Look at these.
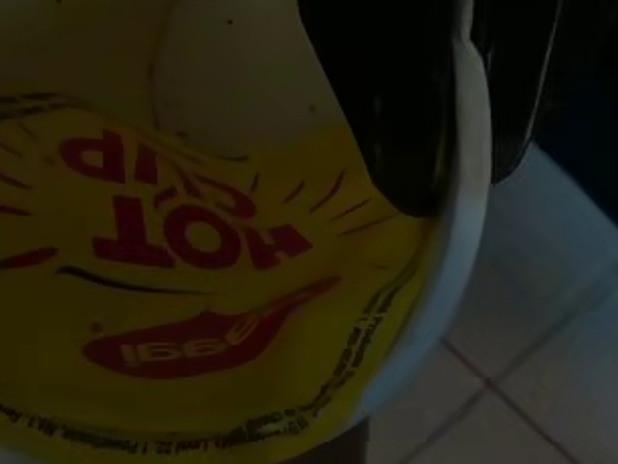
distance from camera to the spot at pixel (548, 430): 74.3 centimetres.
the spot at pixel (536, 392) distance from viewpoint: 73.8 centimetres.
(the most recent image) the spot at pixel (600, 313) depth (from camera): 70.8 centimetres.
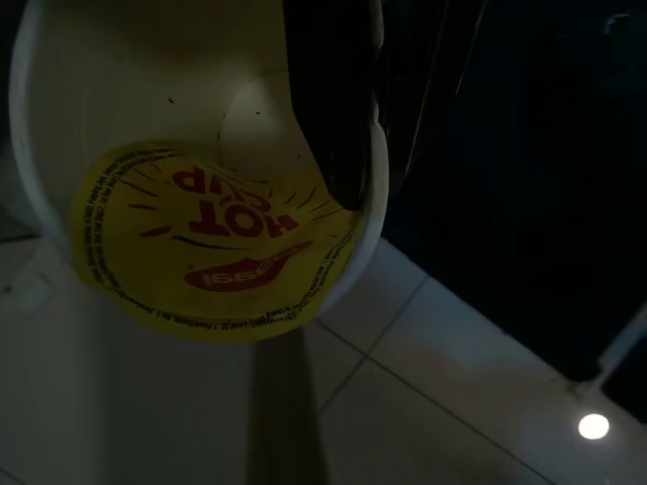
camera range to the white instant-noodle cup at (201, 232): 11.7 centimetres.
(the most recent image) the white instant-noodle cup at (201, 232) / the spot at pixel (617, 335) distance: 81.8 centimetres.
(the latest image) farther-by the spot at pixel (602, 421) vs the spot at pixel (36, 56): 62.7 centimetres.
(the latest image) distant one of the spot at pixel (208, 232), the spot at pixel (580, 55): The spot at pixel (580, 55).
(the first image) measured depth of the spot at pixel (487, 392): 74.9 centimetres.
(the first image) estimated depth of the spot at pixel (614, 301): 70.2 centimetres.
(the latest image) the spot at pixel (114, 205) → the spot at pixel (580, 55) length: 75.3 centimetres.
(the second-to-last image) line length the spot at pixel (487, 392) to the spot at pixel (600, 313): 12.9 centimetres.
